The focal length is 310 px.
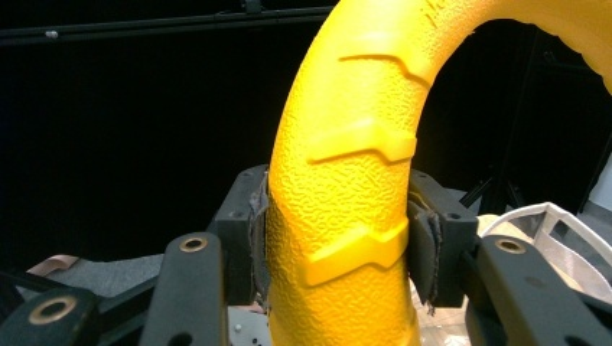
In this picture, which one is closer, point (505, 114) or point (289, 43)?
point (289, 43)

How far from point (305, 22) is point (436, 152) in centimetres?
86.4

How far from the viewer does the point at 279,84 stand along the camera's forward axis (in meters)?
1.112

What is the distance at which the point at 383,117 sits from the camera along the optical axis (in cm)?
7.6

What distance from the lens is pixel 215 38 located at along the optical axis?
3.233ft

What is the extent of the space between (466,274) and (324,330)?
37 mm

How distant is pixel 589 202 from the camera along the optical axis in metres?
1.500

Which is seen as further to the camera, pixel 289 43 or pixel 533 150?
pixel 533 150

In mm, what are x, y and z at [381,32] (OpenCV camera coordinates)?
(19, -34, 76)

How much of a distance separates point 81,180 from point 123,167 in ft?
0.540

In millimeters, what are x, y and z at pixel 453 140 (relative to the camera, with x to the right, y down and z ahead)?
(687, -149, 1449)

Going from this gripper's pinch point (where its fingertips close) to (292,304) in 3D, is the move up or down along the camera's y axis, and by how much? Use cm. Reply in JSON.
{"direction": "down", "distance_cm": 2.8}

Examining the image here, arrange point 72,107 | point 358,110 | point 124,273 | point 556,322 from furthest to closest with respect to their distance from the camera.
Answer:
point 124,273
point 72,107
point 358,110
point 556,322

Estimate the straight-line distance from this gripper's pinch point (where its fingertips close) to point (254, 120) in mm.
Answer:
1085

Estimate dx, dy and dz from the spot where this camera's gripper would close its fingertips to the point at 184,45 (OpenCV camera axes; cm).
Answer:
(-38.8, -40.4, 86.2)

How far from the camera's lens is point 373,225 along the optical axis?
76mm

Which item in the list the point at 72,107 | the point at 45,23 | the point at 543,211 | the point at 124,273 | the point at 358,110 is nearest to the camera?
the point at 358,110

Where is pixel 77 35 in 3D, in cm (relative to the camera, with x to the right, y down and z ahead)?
(-64.0, -38.6, 87.3)

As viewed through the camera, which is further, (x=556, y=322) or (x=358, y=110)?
(x=358, y=110)

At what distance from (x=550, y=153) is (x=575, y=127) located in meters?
0.136

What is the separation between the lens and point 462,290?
76 millimetres

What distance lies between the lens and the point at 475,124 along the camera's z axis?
1416 millimetres

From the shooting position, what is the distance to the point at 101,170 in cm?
115.4

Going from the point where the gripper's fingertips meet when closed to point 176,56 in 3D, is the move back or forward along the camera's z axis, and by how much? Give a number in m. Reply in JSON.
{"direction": "forward", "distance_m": 0.877}

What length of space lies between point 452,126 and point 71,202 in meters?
1.614

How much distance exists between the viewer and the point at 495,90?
1.332m

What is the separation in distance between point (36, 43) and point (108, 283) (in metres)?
0.978
